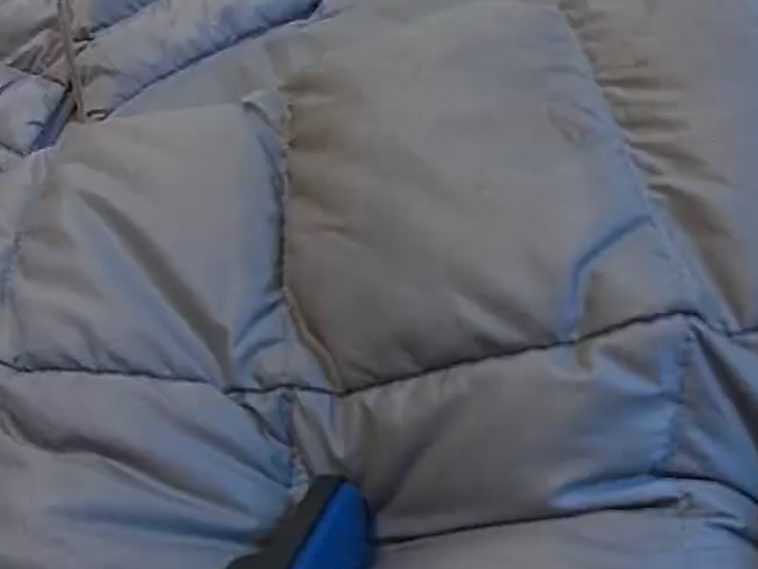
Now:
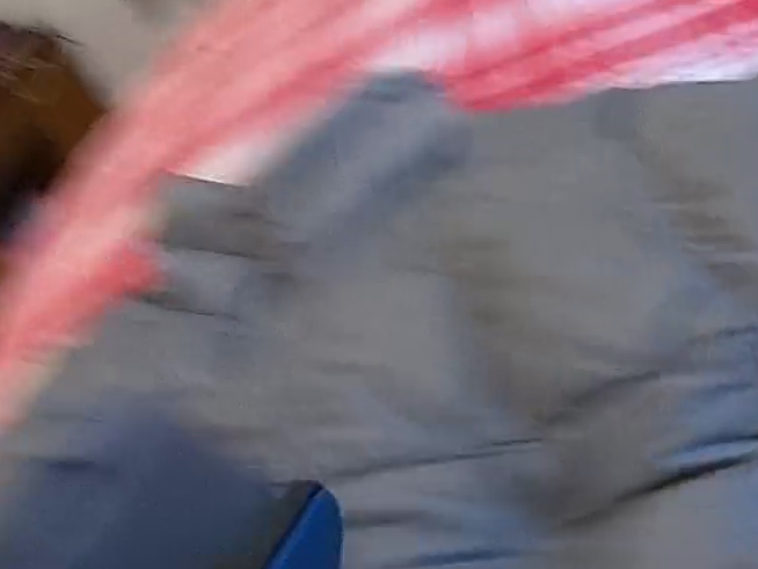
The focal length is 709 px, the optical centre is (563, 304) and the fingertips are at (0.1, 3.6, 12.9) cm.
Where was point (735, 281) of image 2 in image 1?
[688, 220]
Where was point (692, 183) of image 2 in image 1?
[644, 65]
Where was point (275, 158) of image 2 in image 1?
out of view
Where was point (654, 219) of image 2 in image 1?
[585, 105]
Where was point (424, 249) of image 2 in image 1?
[255, 90]
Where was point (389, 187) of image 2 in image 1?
[243, 32]
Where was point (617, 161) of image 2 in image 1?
[544, 21]
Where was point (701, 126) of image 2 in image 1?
out of view
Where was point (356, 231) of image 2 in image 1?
[184, 62]
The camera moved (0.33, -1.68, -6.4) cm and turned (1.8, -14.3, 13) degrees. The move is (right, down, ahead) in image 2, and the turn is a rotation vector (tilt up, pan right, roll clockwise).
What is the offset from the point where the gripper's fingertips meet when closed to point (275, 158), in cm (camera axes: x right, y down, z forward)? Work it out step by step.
Match in image 1: out of view, so can't triangulate
Depth by eye ≈ 32.0 cm
Right of the camera ≈ -14.1 cm
Down from the camera ≈ -7.2 cm
From the fingertips = (right, down, depth) − fingertips = (-14.1, -7.2, 32.0) − (0.1, 3.6, 12.9) = (-14.2, -10.8, 19.1) cm
If I closed now, would that point be between the fingertips? no
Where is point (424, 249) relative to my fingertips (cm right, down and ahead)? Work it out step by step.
Match in image 1: (255, 90)
Lens distortion: too large to triangulate
Depth by eye ≈ 26.1 cm
Right of the camera = (x − centre x) × depth ÷ focal length = (424 − 563) × 26.1 ÷ 709 = -5.1 cm
Down from the camera = (y − centre y) × depth ÷ focal length = (249 − 304) × 26.1 ÷ 709 = -2.0 cm
From the fingertips = (right, down, depth) − fingertips = (-5.1, -2.0, 26.1) − (0.1, 3.6, 12.9) = (-5.2, -5.6, 13.2) cm
If I closed now, would that point be between the fingertips? no
